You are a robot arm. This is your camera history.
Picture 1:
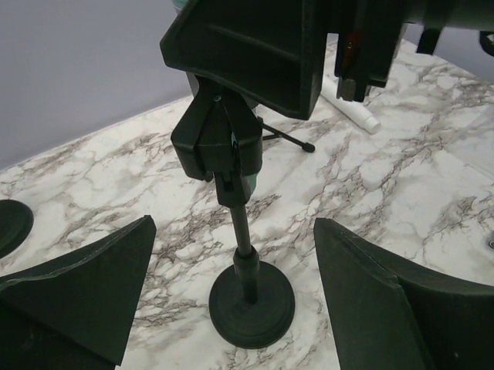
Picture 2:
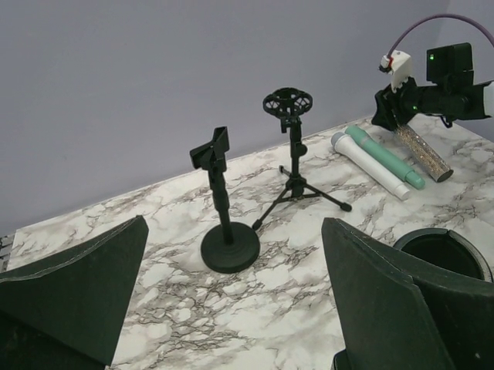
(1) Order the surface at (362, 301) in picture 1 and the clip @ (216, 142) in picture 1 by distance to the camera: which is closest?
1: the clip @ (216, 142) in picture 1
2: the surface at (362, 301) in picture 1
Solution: 2
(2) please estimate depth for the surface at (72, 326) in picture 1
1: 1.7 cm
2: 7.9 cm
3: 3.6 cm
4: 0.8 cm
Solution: 2
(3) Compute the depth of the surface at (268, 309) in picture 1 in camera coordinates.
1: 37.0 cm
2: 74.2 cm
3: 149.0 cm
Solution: 1
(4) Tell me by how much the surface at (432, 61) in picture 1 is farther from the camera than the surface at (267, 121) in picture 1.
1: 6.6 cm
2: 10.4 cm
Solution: 2
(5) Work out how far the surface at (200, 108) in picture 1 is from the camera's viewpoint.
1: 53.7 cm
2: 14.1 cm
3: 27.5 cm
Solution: 2
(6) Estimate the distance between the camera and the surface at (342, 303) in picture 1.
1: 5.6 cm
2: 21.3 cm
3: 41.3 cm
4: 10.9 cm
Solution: 4
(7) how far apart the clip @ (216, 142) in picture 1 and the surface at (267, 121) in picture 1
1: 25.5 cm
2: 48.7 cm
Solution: 2
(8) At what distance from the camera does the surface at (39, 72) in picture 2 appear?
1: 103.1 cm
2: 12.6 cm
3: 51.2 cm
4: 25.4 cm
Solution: 3
